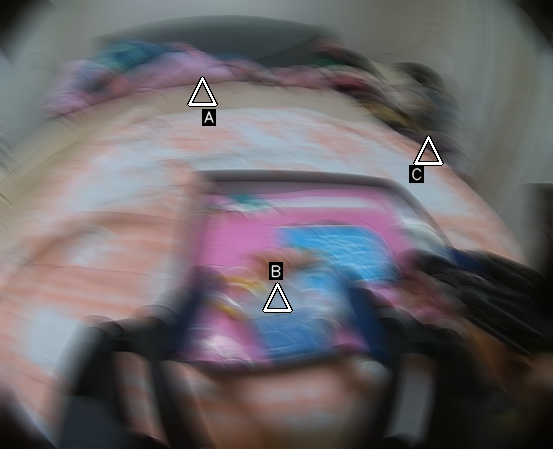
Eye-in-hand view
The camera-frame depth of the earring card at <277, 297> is 160 millimetres.
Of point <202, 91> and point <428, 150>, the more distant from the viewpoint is point <428, 150>.
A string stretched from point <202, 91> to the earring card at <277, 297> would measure 1169 millimetres.
